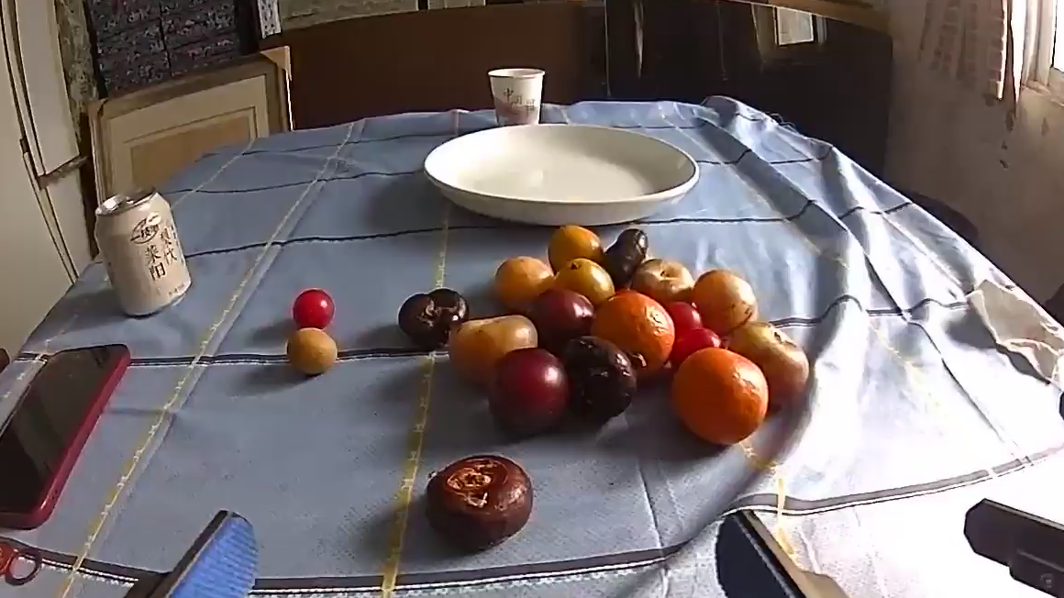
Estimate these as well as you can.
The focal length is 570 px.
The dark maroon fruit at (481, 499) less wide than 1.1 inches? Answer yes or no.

No

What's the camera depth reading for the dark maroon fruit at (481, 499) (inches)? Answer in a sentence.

The estimated depth of the dark maroon fruit at (481, 499) from the camera is 8.0 inches.

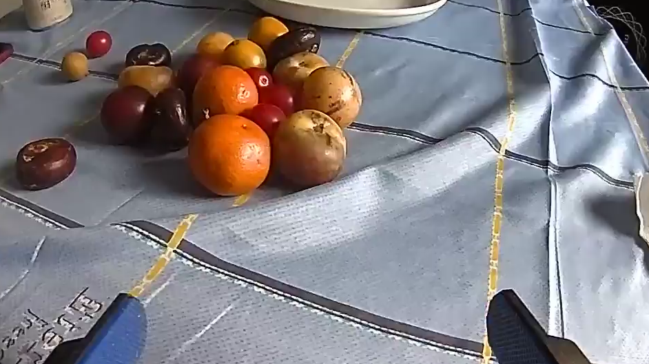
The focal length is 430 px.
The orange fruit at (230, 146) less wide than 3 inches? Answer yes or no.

Yes

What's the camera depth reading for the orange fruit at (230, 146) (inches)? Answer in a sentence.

The estimated depth of the orange fruit at (230, 146) from the camera is 8.8 inches.

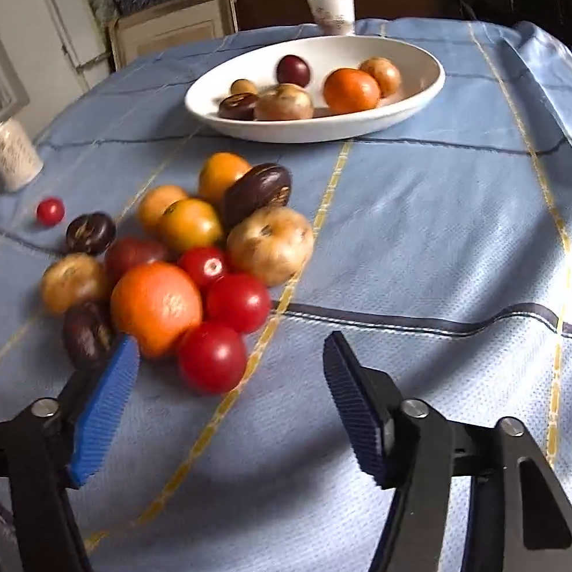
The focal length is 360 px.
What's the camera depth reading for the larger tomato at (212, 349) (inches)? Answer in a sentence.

The estimated depth of the larger tomato at (212, 349) from the camera is 5.5 inches.

